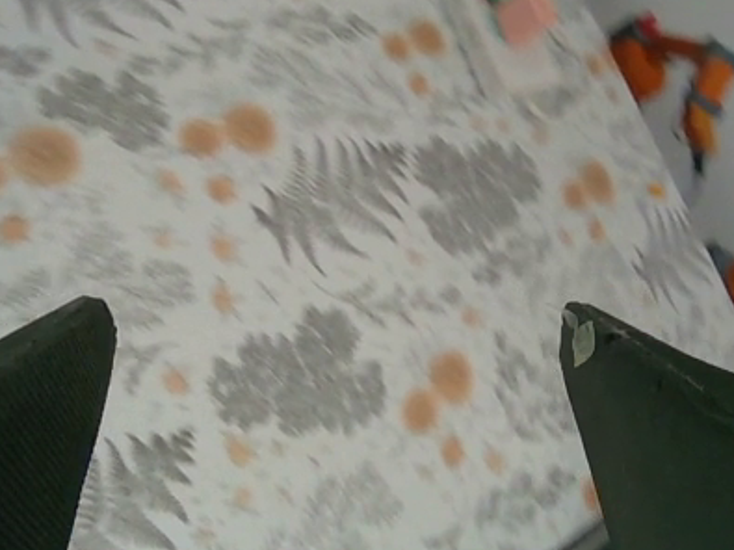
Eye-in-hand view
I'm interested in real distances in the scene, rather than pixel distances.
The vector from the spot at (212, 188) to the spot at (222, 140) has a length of 3.9 cm.
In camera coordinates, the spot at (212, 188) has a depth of 49.6 cm.
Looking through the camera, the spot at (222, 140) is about 50.9 cm away.
